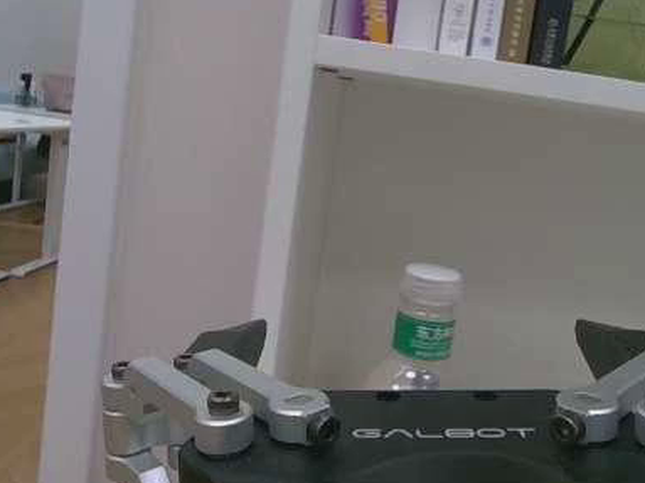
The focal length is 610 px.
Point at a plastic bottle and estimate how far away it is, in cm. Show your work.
Location: (425, 323)
Endpoints: (394, 322), (452, 342)
Size in the image = √((452 - 394)² + (342 - 322)²) = 61 px
Physical size ≈ 3.8 cm
Distance = focal length × physical size / size in the image = 610 × 3.8 / 61 = 38.0 cm
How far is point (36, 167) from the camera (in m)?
3.996
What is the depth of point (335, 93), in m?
0.494
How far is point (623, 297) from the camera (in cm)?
57.3
